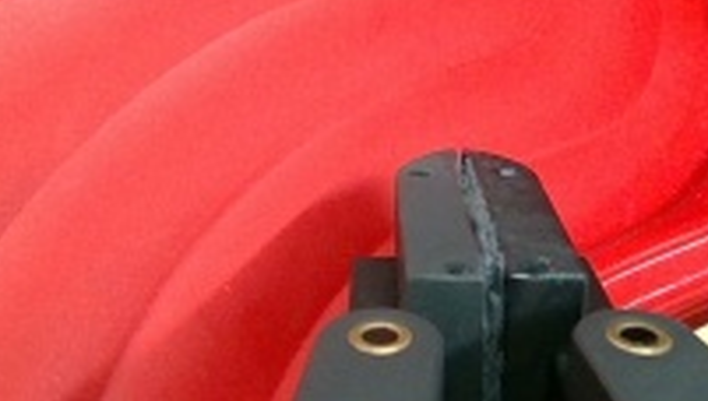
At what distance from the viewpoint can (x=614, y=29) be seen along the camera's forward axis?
140 mm

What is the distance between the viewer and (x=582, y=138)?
13.0cm

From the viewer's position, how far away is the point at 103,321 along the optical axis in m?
0.085

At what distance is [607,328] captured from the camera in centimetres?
7.1

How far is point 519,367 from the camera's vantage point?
78mm

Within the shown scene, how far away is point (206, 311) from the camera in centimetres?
9.1

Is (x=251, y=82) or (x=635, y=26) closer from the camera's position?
(x=251, y=82)

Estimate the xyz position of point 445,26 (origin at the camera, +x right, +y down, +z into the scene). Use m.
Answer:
(0.015, -0.028, 0.121)

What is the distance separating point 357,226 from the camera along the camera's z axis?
0.341ft

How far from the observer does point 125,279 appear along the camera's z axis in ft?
0.287

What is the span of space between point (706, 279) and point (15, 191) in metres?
0.097

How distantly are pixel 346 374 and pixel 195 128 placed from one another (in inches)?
1.72

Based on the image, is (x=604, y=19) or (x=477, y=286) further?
(x=604, y=19)

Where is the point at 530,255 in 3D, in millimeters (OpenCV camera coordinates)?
(18, 6, 78)

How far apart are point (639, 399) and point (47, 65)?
0.072 m

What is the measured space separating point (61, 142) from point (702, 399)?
0.071m

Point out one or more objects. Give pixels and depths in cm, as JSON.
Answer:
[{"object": "glossy red wavy plastic lid", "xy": [167, 51], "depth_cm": 9.7}]

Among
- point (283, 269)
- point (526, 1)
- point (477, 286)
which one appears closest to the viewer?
point (477, 286)
